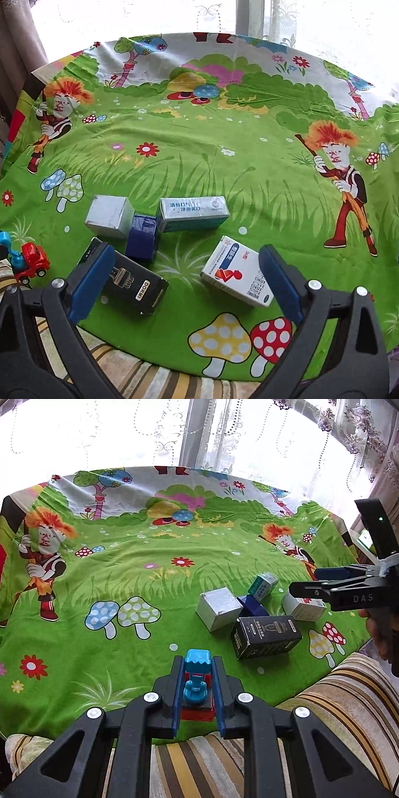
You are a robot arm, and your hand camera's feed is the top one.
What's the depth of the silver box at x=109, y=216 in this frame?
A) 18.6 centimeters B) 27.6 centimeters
A
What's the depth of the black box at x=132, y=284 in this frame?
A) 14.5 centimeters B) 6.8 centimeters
A
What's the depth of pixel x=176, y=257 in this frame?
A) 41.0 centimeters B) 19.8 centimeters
B
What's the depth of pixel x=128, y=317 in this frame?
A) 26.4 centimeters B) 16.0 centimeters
B
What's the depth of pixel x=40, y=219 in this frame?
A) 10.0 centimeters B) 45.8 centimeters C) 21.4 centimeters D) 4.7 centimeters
C
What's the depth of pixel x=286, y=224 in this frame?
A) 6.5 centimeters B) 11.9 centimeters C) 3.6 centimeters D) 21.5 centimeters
D
